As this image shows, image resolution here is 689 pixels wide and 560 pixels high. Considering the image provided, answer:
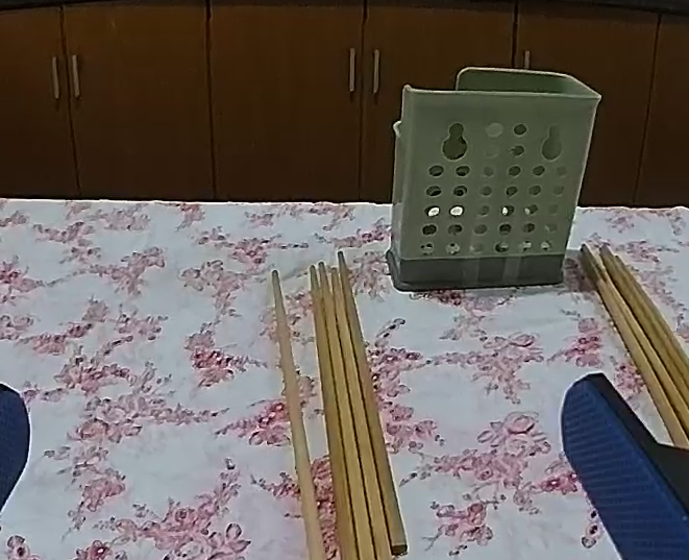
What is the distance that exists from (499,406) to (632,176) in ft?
5.165

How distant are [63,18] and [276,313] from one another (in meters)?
1.377

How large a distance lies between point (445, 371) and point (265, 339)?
11.3cm

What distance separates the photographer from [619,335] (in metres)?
0.411

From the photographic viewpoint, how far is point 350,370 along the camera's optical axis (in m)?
0.368

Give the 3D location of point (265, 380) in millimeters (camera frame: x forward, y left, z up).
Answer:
(364, 45, -58)

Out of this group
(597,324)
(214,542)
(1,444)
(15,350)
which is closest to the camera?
(1,444)

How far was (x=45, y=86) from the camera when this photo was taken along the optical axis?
4.932 feet

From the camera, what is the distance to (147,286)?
443 millimetres

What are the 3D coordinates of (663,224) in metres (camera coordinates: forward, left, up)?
(0.564, -0.308, 0.045)

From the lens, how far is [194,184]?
1656 mm

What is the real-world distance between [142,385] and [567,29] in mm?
1501

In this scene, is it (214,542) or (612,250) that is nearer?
(214,542)

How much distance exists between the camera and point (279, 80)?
1531mm

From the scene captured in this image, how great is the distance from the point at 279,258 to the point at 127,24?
1231 millimetres

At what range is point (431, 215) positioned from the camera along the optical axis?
432mm

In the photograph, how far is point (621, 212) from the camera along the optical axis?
58.5 centimetres

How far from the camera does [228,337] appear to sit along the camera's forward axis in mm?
400

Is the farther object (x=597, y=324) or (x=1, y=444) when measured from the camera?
(x=597, y=324)

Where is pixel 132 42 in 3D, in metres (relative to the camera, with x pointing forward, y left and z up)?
(1.463, 0.526, 0.586)

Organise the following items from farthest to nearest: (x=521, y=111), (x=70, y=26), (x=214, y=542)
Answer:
(x=70, y=26) → (x=521, y=111) → (x=214, y=542)

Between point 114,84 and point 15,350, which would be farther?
point 114,84
